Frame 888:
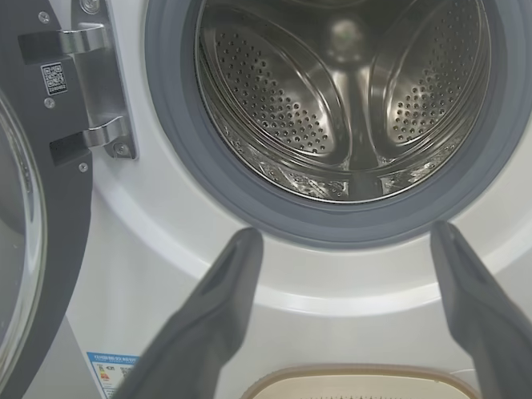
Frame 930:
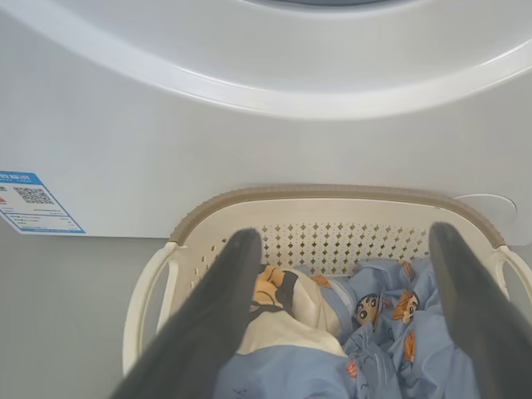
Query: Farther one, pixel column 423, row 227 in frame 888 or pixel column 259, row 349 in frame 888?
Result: pixel column 259, row 349 in frame 888
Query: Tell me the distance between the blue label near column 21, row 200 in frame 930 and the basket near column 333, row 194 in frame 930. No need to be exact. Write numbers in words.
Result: twenty-nine centimetres
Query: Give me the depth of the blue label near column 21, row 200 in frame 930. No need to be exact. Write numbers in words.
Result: forty-three centimetres
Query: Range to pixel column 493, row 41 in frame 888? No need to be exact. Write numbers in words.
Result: thirty centimetres
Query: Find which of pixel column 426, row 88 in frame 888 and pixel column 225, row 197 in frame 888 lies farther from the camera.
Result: pixel column 426, row 88 in frame 888
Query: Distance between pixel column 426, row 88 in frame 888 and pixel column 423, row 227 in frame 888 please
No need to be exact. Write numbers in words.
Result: thirty-five centimetres
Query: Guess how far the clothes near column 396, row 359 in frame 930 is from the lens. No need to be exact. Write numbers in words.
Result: thirty-four centimetres
